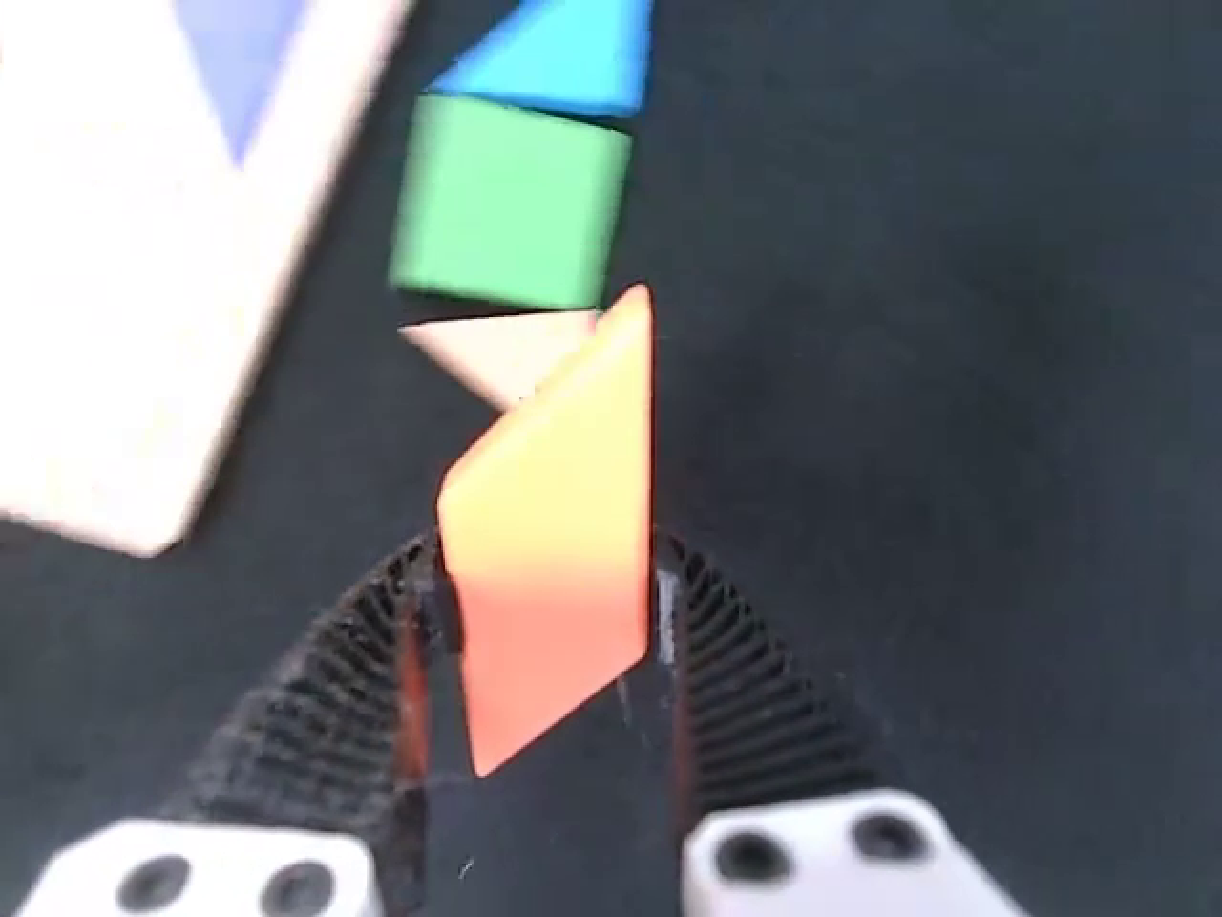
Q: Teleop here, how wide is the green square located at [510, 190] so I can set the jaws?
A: Approximately 43 millimetres
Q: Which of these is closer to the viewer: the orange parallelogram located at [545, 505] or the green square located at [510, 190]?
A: The orange parallelogram
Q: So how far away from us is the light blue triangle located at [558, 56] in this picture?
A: Approximately 169 millimetres
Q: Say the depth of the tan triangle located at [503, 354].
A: Approximately 174 millimetres
